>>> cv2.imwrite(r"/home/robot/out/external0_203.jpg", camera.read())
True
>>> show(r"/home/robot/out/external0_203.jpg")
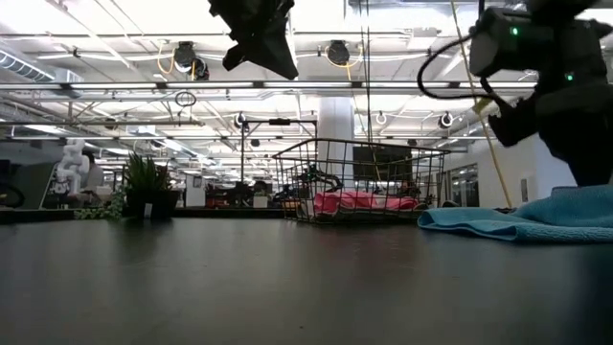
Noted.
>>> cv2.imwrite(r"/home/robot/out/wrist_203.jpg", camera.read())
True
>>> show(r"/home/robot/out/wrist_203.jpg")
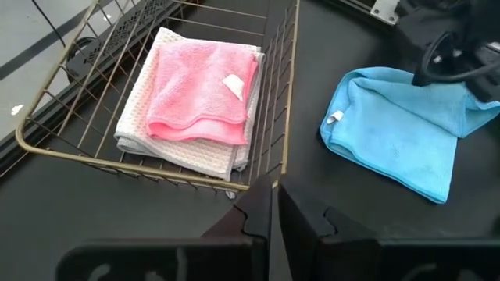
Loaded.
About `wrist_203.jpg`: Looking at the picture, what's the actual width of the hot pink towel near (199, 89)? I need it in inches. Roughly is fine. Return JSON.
{"value_in": 5}

